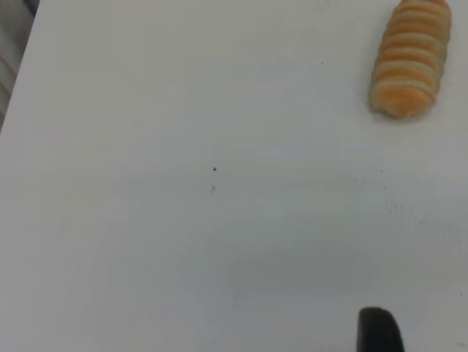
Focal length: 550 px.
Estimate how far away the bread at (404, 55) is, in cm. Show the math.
Real span ≈ 6.2 cm
Edges: (379, 51), (444, 63)
Apparent span = √((444 - 379)² + (63 - 51)²) = 66 px
Depth = focal length × real span / apparent span = 550 × 6.2 / 66 = 51.7 cm
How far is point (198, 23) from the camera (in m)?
0.600
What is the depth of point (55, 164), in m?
0.523
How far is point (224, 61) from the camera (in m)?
0.574
